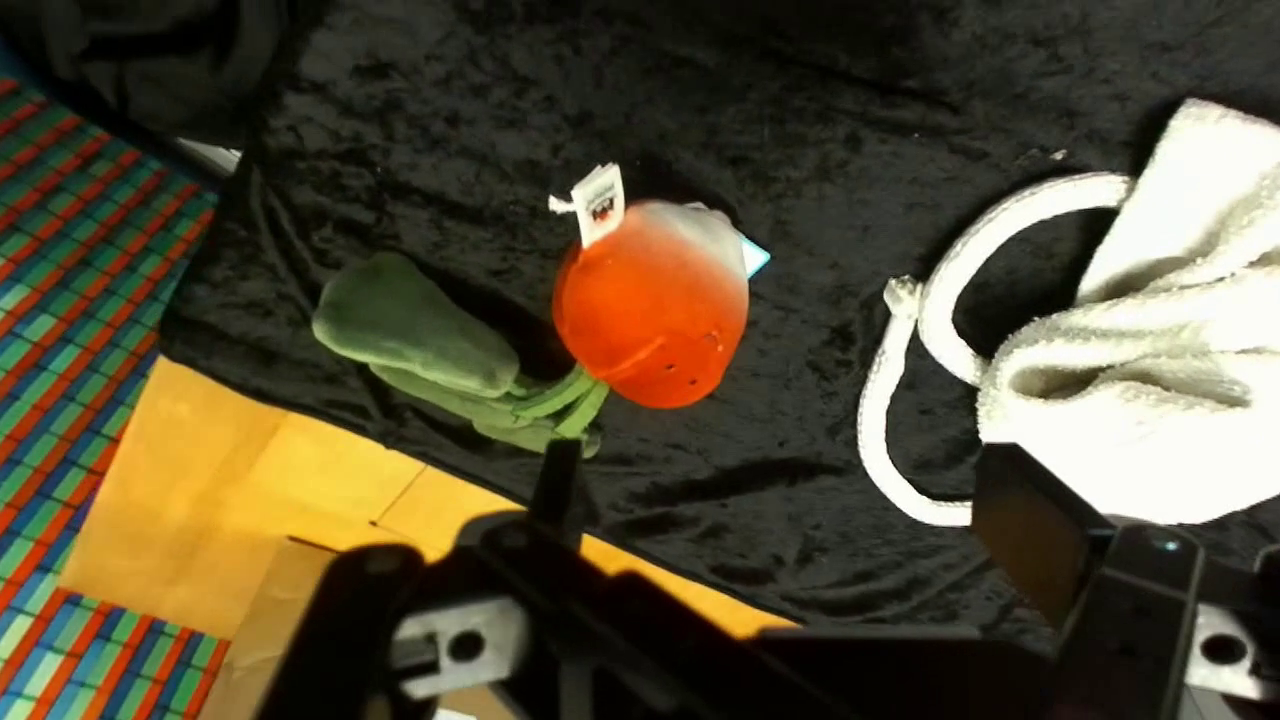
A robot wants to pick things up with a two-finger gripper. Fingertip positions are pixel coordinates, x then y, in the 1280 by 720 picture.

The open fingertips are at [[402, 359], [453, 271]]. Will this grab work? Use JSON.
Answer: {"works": true}

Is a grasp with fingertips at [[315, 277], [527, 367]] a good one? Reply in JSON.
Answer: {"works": true}

